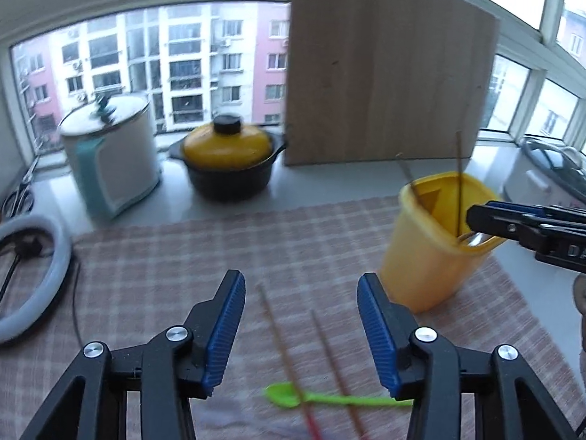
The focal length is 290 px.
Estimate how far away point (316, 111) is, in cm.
52.8
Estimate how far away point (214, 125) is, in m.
0.43
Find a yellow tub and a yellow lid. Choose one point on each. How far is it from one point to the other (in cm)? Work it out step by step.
Yellow tub: at (424, 268), depth: about 28.6 cm
Yellow lid: at (226, 142), depth: about 42.9 cm
Gap in the image plane: about 29.6 cm
Depth gap = 42.9 - 28.6 = 14.3 cm
Total distance = sqrt(gap in the image plane^2 + depth gap^2) = sqrt(29.6^2 + 14.3^2) = 32.9 cm
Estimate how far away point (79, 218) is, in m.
0.39
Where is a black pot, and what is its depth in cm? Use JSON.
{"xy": [218, 185], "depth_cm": 43.4}
